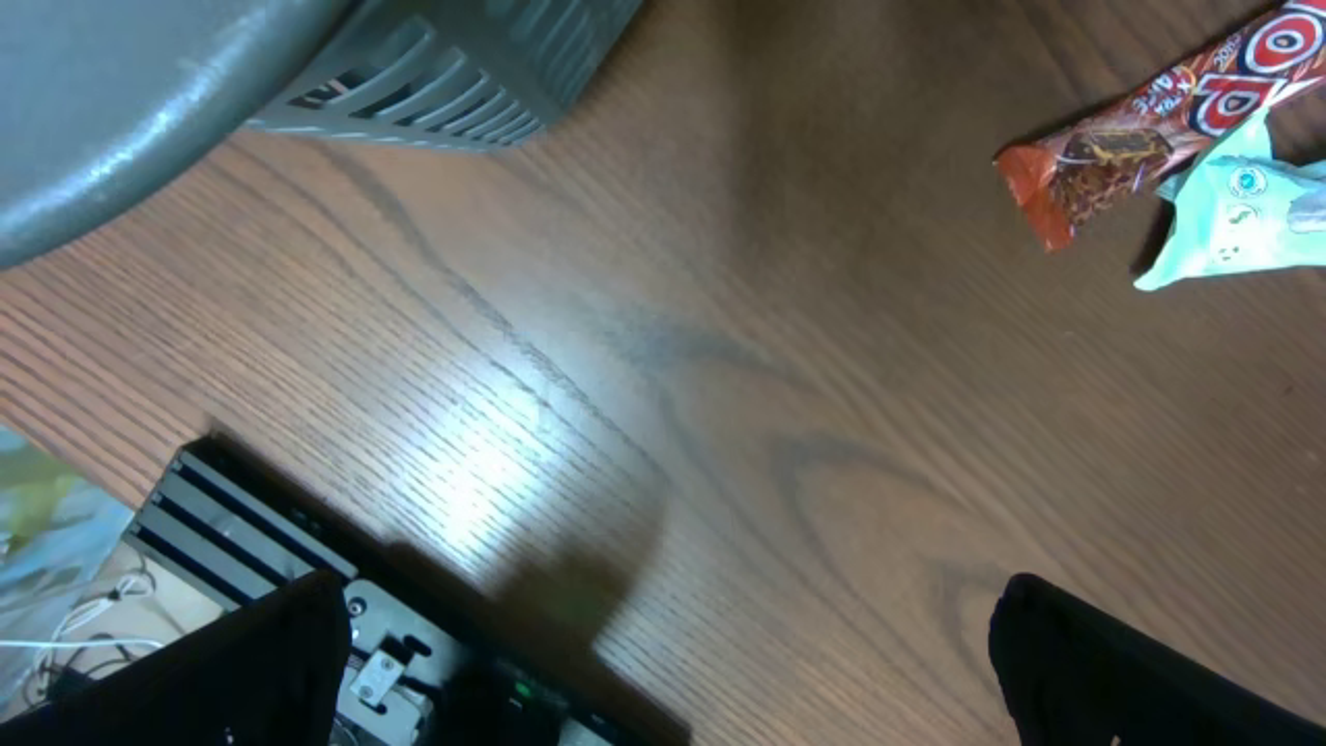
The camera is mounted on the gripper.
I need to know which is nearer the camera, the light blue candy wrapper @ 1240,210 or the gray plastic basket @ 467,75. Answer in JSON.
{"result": "gray plastic basket"}
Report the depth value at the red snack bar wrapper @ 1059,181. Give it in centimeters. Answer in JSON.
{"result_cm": 30.6}
